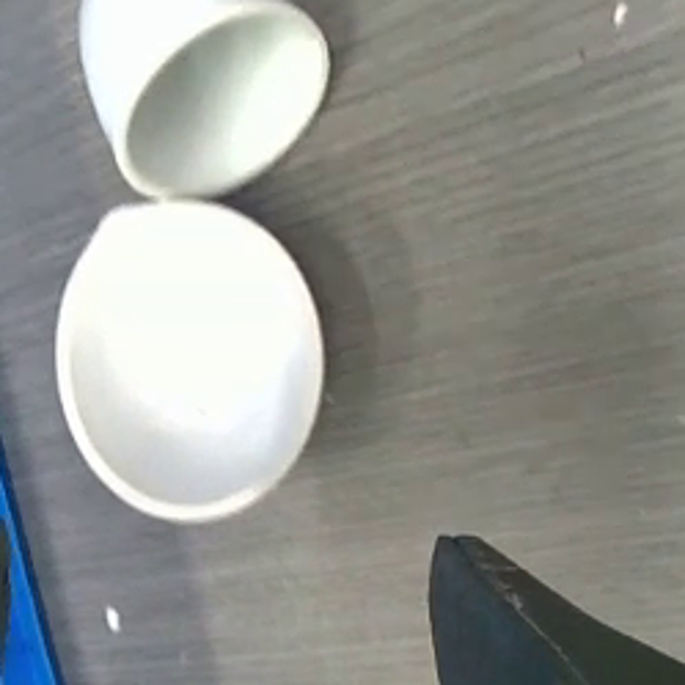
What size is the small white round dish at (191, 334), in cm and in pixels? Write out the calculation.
Actual span ≈ 6.4 cm
Opposite edges: (189, 202), (189, 521)
Span in the image = 521 - 202 = 319 px
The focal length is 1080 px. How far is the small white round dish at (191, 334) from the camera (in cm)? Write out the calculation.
Distance from the camera = focal length × actual span / span in the image = 1080 × 6.4 / 319 = 21.7 cm
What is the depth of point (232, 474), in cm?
22.2
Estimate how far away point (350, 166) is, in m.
0.220
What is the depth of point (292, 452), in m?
0.212
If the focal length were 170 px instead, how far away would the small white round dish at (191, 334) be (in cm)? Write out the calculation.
Distance from the camera = focal length × actual span / span in the image = 170 × 6.4 / 319 = 3.4 cm
